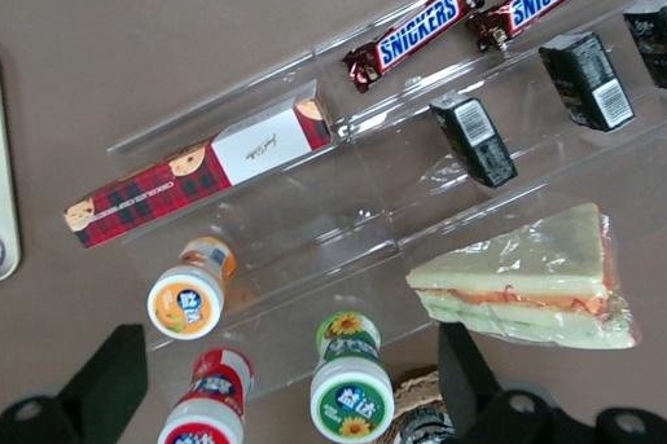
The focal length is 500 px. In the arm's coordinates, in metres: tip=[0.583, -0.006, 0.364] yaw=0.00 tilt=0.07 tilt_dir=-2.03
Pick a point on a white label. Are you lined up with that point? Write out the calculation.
White label: pixel (614, 106)
Going straight down, the gripper lands at: (331, 139)
Gap right in the image: about 0.215 m
Gap up in the image: about 0.044 m
Image right, in the arm's axes = (cos(yaw), sin(yaw)) = (cos(0.00), sin(0.00)) = (1.000, 0.000)
Image up, in the arm's axes = (-sin(yaw), cos(yaw)) = (0.000, 1.000)
Move = gap right * image right + gap up * image up = 0.215 * (1.000, 0.000) + 0.044 * (0.000, 1.000) = (0.215, 0.044) m
Target = tip + move = (0.583, -0.006) + (0.215, 0.044) = (0.798, 0.038) m
Length of the move = sqrt(0.215^2 + 0.044^2) = 0.219 m
Lined up (within 0.02 m)? 0.219 >= 0.02, so no
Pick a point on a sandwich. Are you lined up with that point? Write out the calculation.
Sandwich: pixel (539, 284)
Going straight down, the gripper lands at: (331, 139)
Gap right in the image: about 0.133 m
Gap up in the image: about -0.056 m
Image right, in the arm's axes = (cos(yaw), sin(yaw)) = (cos(0.00), sin(0.00)) = (1.000, 0.000)
Image up, in the arm's axes = (-sin(yaw), cos(yaw)) = (0.000, 1.000)
Move = gap right * image right + gap up * image up = 0.133 * (1.000, 0.000) + (-0.056) * (0.000, 1.000) = (0.133, -0.056) m
Target = tip + move = (0.583, -0.006) + (0.133, -0.056) = (0.716, -0.062) m
Length of the move = sqrt(0.133^2 + (-0.056)^2) = 0.144 m
Lined up (within 0.02 m)? 0.144 >= 0.02, so no
